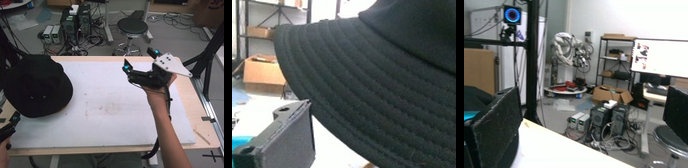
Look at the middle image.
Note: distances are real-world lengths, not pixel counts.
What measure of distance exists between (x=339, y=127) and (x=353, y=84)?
2.8 centimetres

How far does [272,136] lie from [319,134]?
1.104 ft

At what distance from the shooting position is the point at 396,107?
0.145m

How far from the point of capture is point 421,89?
147 mm

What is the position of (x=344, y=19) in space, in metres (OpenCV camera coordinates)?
(0.001, -0.052, 0.215)

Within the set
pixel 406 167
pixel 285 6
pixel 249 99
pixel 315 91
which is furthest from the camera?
pixel 285 6

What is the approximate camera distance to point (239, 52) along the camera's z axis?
321.5cm

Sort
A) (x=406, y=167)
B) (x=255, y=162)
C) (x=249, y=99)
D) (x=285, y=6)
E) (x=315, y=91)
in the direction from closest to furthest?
(x=255, y=162) < (x=406, y=167) < (x=315, y=91) < (x=249, y=99) < (x=285, y=6)

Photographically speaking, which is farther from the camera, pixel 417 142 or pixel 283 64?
pixel 283 64

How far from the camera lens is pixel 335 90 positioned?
15.8 centimetres

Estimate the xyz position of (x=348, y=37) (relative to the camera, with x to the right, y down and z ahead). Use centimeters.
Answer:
(0.4, -3.3, 18.8)

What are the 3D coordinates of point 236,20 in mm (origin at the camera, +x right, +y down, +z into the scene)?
(-1146, -680, 3080)

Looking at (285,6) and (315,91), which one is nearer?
(315,91)

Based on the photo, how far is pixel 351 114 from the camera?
5.81 inches

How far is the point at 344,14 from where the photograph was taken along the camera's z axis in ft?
6.014

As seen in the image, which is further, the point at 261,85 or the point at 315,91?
the point at 261,85

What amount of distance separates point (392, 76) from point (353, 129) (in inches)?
1.61

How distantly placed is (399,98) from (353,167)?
19.8cm

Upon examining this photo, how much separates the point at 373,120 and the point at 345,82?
31 mm

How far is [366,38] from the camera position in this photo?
7.17 inches

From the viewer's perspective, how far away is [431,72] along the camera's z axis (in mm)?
152

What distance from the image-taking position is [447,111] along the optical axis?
0.449ft

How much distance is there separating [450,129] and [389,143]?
0.034 m
